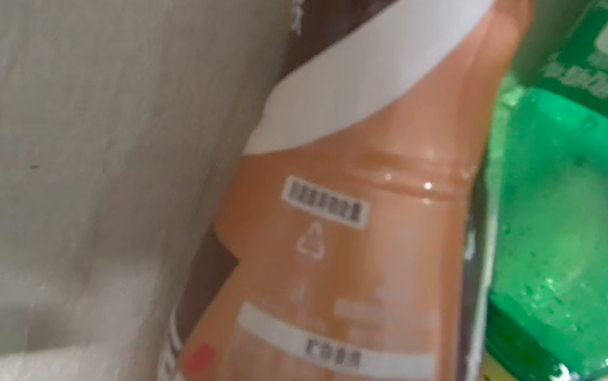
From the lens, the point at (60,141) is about 9.5 centimetres away.
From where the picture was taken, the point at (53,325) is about 11.1 centimetres away.
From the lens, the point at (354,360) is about 7.2 centimetres away.
